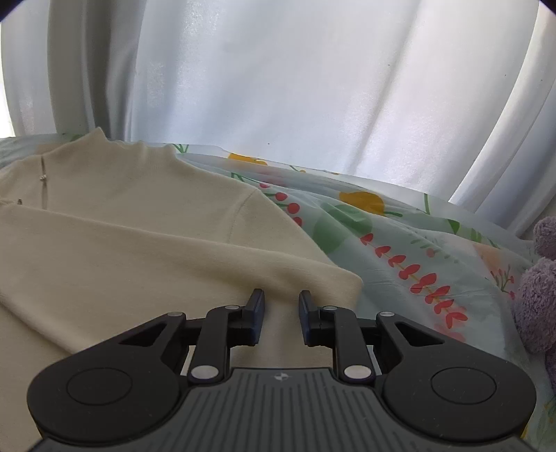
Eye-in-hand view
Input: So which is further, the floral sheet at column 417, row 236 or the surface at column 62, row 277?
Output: floral sheet at column 417, row 236
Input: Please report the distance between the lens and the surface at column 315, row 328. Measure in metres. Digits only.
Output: 0.09
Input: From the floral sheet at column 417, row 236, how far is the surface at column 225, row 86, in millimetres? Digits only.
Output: 290
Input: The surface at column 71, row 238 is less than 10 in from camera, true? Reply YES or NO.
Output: YES
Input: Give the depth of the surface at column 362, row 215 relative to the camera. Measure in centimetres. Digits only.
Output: 25
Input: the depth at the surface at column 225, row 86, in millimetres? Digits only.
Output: 288
